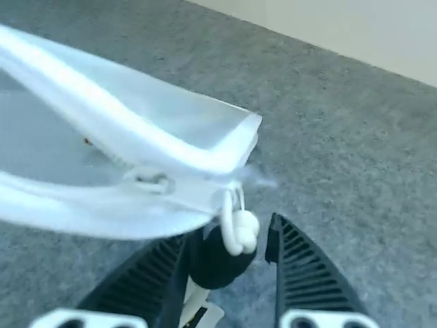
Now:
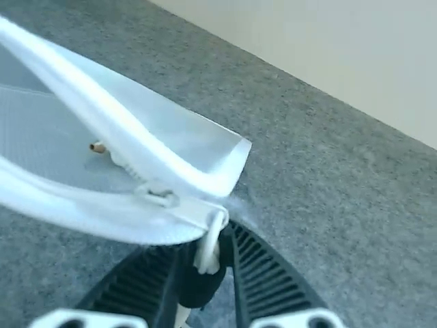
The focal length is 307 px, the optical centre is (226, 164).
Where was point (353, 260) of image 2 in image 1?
[386, 230]
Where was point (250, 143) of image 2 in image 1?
[261, 117]
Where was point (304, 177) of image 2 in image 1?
[323, 146]
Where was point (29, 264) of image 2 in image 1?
[45, 271]
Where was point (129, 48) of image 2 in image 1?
[125, 37]
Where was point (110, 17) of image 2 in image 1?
[103, 8]
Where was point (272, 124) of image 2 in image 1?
[282, 94]
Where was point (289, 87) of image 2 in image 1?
[298, 53]
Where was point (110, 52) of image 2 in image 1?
[107, 44]
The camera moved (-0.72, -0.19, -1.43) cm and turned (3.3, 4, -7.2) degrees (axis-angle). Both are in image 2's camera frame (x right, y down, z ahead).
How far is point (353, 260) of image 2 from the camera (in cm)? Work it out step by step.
In image 1: (386, 230)
Lens distortion: small
With the camera's turn undone = (386, 230) rotated by (-3.3, -4, 7.2) degrees = (352, 264)
Shift in y = 264 - 260 = 4 px, too small to triangulate
Depth by eye ~ 21.8 cm
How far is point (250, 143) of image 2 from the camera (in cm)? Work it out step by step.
In image 1: (261, 117)
Lens distortion: small
With the camera's turn undone = (261, 117) rotated by (-3.3, -4, 7.2) degrees = (244, 138)
Shift in x = 244 - 250 = -6 px, too small to triangulate
Depth by eye ~ 29.2 cm
